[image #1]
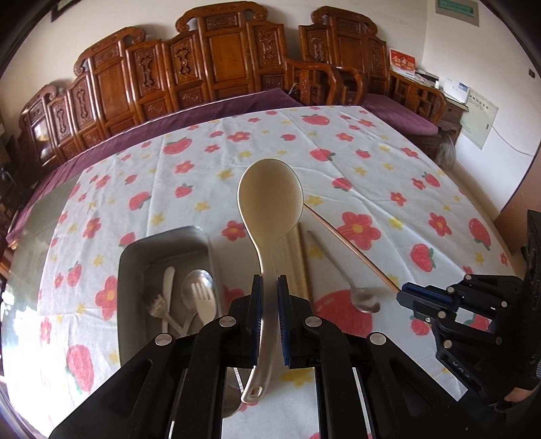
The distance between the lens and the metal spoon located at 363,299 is 0.226 meters.
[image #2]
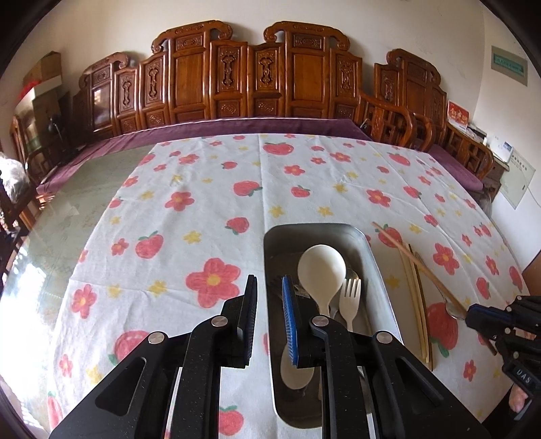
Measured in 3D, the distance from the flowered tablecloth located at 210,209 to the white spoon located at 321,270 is 0.208 meters.
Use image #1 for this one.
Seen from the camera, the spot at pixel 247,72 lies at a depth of 0.930 meters.
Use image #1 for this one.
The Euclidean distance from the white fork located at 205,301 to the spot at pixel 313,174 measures 0.279 meters.
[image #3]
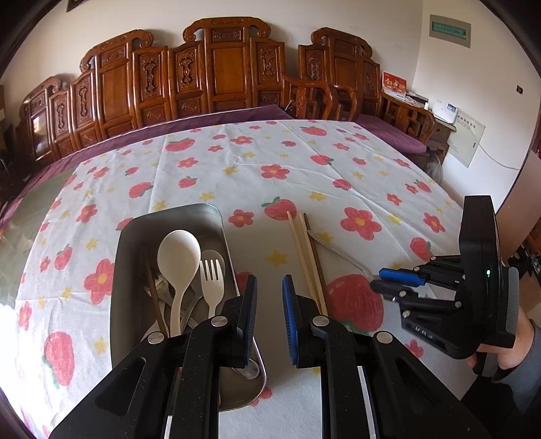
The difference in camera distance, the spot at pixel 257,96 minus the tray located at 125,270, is 0.885 meters.
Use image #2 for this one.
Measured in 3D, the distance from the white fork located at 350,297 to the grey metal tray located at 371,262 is 0.047 meters.
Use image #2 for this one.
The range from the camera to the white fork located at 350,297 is 0.217 meters.
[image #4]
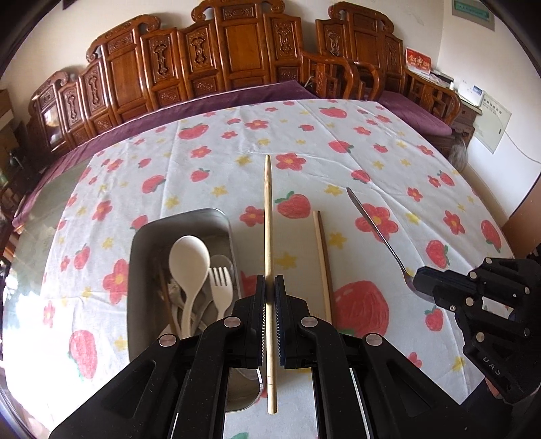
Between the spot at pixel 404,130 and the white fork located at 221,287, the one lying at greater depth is the spot at pixel 404,130.
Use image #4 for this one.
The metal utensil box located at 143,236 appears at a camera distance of 0.220 meters.
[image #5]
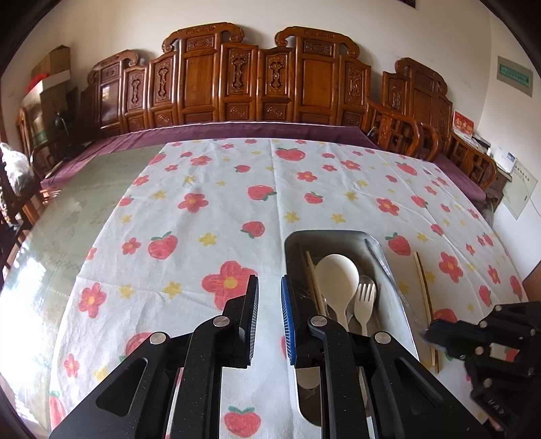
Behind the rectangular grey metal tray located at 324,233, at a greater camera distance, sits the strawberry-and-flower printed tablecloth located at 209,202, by 0.111 meters.
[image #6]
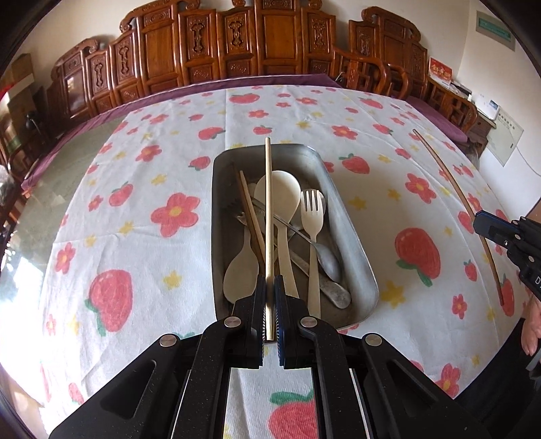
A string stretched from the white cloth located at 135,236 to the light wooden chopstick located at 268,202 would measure 0.186 meters.
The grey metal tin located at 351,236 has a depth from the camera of 0.173 meters.
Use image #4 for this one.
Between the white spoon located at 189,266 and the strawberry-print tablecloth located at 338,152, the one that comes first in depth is the white spoon.
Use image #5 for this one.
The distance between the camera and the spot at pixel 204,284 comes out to 0.246 meters.
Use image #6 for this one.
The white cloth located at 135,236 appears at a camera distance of 0.227 meters.
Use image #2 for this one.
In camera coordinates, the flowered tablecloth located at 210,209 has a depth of 0.337 meters.
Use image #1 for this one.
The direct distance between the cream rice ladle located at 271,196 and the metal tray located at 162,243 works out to 0.173 meters.
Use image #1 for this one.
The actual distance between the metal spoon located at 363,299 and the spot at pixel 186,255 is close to 0.237 meters.
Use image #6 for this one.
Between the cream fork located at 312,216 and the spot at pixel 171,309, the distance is 0.178 meters.
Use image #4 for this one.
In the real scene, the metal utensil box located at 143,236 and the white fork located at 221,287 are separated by 0.115 meters, point to point.
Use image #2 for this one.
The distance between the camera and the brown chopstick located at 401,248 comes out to 0.282 meters.
